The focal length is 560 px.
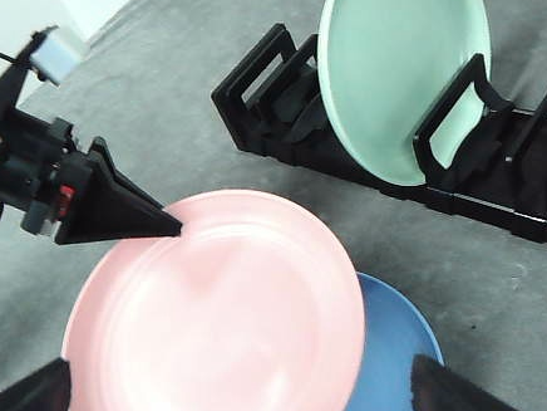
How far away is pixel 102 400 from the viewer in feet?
1.175

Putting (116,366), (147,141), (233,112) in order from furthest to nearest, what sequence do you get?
1. (147,141)
2. (233,112)
3. (116,366)

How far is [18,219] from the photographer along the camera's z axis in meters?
0.700

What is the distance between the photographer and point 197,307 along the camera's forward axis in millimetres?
394

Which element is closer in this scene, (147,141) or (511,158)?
(511,158)

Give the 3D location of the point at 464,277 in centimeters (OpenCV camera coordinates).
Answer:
(14.8, 5.6, 44.5)

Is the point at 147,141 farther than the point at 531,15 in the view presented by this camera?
Yes

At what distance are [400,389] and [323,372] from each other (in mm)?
78

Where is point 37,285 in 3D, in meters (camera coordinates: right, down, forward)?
(-0.261, 0.089, 0.609)

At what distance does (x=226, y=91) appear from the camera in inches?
22.98

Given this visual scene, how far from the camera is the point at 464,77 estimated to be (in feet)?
1.596

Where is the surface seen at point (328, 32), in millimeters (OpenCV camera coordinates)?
(38, -122, 410)

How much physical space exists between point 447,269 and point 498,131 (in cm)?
13.6

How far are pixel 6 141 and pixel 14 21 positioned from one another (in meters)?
1.402

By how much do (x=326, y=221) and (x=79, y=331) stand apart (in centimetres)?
24.9

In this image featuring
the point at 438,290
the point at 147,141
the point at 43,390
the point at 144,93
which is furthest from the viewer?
the point at 144,93

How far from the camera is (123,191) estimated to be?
14.44 inches

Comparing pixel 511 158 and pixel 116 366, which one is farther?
pixel 511 158

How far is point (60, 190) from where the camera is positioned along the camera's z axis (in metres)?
0.342

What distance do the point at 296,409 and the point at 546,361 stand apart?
0.175m

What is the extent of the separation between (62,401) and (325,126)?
50.6 cm

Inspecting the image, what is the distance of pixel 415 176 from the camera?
0.480 metres

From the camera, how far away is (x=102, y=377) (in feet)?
1.206
